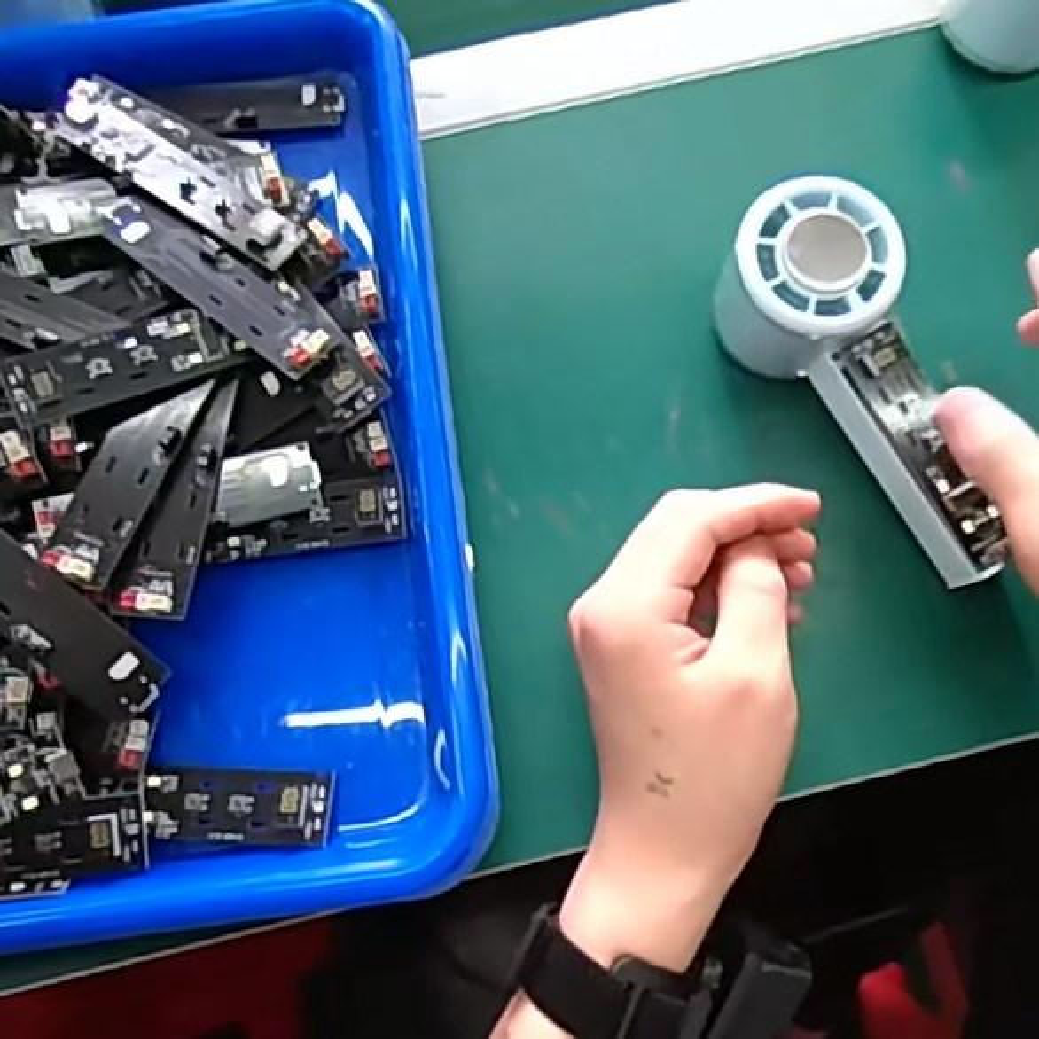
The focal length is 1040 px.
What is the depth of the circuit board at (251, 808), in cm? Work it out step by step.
Edges: (145, 803), (332, 809)
Actual size ≈ 6.0 cm
Apparent size = √((332 - 145)² + (809 - 803)²) = 187 px
Depth = focal length × actual size / apparent size = 1040 × 6.0 / 187 = 33.4 cm
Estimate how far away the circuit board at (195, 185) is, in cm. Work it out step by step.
Edges: (68, 89), (304, 242)
Actual size ≈ 10.1 cm
Apparent size = √((304 - 68)² + (242 - 89)²) = 281 px
Depth = focal length × actual size / apparent size = 1040 × 10.1 / 281 = 37.4 cm
